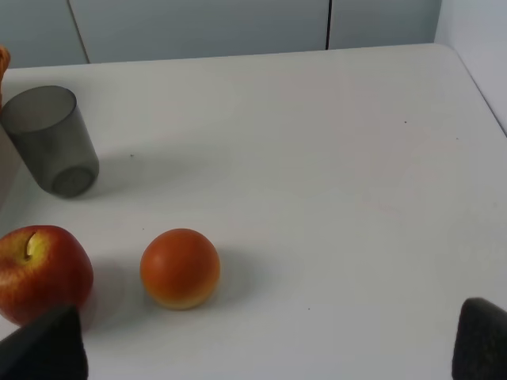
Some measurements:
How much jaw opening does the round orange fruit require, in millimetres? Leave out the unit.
66

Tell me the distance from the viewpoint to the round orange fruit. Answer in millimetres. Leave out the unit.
389

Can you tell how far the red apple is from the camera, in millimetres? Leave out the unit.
364

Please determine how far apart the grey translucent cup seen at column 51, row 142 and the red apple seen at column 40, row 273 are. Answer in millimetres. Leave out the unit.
143

